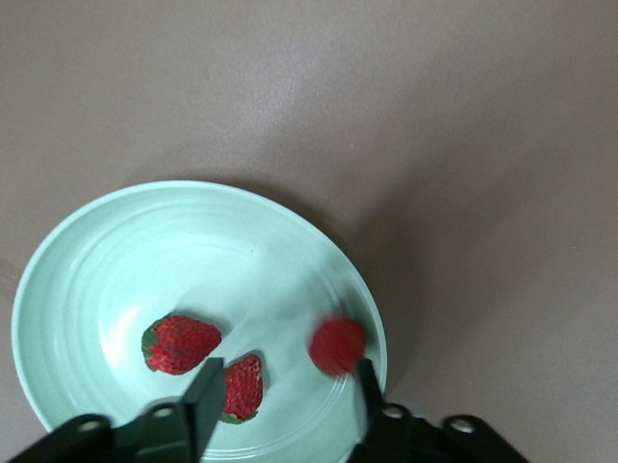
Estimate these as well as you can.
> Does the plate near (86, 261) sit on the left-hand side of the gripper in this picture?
Yep.
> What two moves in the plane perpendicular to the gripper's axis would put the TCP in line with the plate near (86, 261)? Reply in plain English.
In the end effector's frame, pointing the fingers straight at the plate near (86, 261) calls for a shift of 11.2 cm left and 4.5 cm up.
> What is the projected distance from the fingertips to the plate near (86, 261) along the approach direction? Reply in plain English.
For the fingertips to be even with the plate near (86, 261), the arm must advance 4.1 cm.
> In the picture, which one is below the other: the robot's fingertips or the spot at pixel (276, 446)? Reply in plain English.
The spot at pixel (276, 446) appears below the robot's fingertips in the picture.
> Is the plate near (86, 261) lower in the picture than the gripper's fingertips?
Nope.
